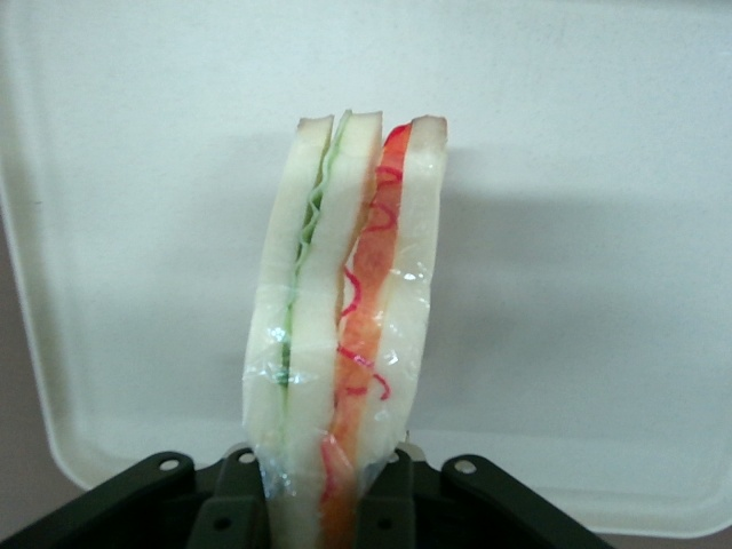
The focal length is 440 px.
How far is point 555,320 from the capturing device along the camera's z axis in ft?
0.703

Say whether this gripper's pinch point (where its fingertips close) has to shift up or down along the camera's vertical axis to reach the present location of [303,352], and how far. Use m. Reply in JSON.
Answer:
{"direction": "up", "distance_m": 0.035}

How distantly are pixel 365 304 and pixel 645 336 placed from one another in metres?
0.173

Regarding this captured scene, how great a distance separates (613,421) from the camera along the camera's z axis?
23.3cm

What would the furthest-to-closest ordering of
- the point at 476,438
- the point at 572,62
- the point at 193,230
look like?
1. the point at 476,438
2. the point at 193,230
3. the point at 572,62

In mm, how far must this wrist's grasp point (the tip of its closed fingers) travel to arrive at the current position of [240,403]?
92

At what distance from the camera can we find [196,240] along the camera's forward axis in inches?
8.16

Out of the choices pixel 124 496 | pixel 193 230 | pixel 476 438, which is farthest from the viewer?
pixel 476 438

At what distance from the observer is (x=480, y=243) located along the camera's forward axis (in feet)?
0.665

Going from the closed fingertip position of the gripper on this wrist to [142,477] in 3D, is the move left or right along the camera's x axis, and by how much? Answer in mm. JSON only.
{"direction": "left", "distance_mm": 43}

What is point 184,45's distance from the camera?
7.08 inches

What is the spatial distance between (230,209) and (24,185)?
9.4 centimetres

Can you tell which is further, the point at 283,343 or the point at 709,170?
the point at 709,170

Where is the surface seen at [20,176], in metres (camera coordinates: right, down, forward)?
(-0.158, -0.047, 0.199)

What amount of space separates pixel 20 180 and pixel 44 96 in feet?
0.131

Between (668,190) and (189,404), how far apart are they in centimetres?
25.5

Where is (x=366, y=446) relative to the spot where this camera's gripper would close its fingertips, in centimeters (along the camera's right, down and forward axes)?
(1.2, -1.3, -5.8)

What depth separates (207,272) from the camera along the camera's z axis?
213 millimetres

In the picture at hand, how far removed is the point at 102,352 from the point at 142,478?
5.83 inches

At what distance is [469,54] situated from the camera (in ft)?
0.583

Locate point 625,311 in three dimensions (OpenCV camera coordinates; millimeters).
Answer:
(123, 15, 212)

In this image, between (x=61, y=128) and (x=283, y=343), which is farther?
(x=61, y=128)

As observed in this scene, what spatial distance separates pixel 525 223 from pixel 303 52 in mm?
120

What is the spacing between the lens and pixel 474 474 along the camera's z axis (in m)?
0.108

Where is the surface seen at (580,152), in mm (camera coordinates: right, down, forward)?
(90, -55, 189)

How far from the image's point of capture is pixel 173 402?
237 millimetres

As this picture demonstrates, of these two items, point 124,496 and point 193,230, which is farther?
point 193,230
